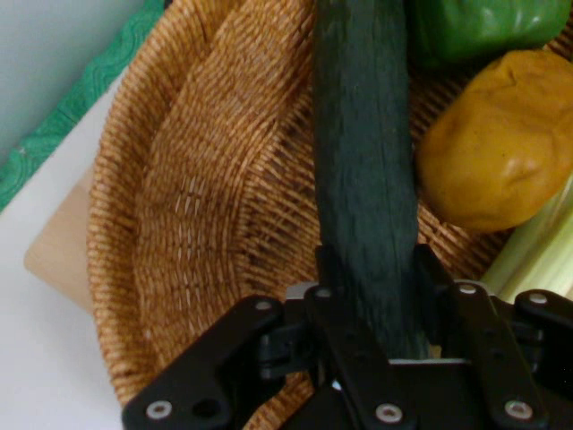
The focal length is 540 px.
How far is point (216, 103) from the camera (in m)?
0.235
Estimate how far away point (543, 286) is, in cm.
21.3
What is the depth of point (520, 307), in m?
0.152
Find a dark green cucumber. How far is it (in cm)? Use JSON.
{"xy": [363, 171], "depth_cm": 19.8}
